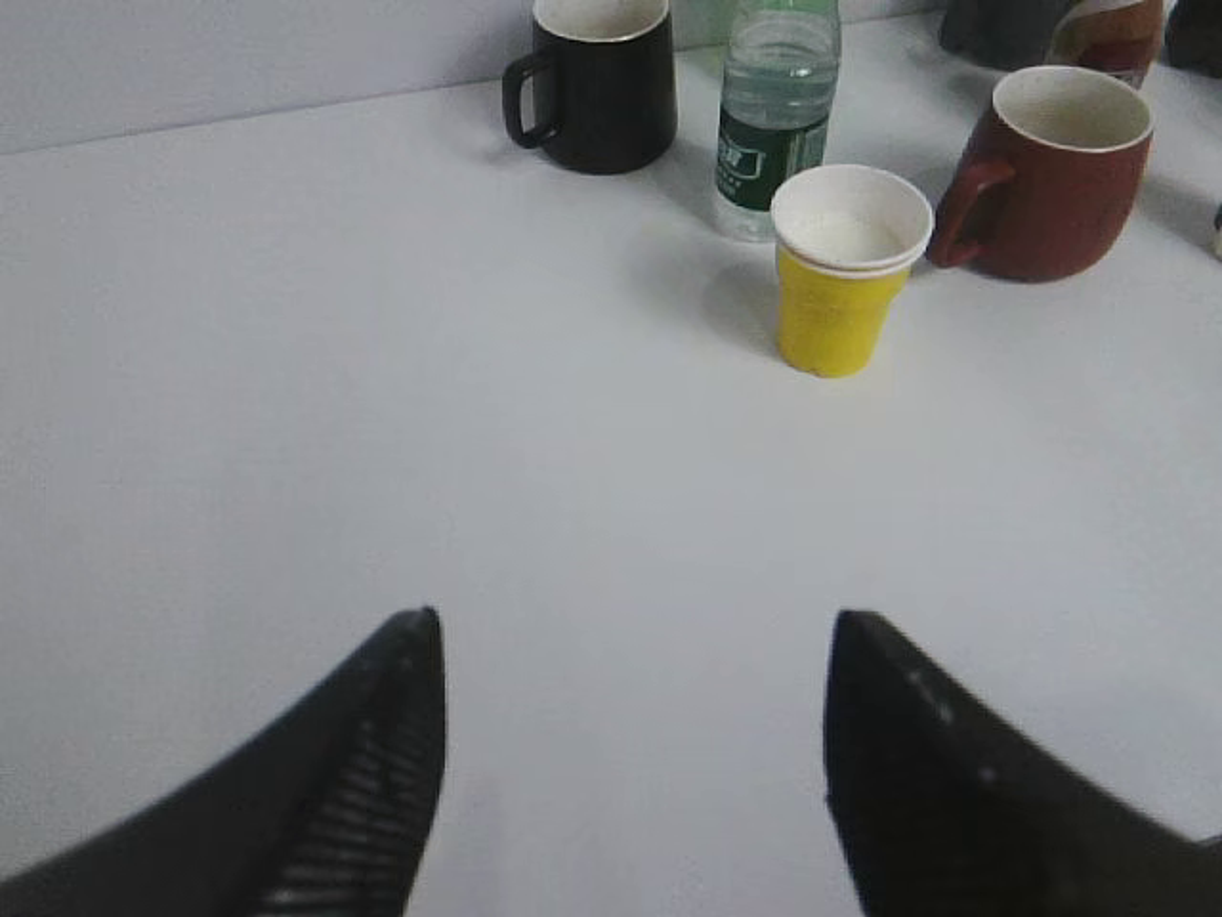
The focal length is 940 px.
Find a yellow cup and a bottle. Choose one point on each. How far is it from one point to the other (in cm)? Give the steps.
Yellow cup: at (854, 228), depth: about 45.1 cm
Bottle: at (783, 58), depth: about 46.4 cm
Offset across the image: about 9.2 cm
Depth offset = 46.4 - 45.1 = 1.3 cm
Straight-line distance = sqrt(offset across the image^2 + depth offset^2) = sqrt(9.2^2 + 1.3^2) = 9.3 cm
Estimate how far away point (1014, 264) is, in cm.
50.2
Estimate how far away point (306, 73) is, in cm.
63.0
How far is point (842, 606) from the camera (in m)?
0.38
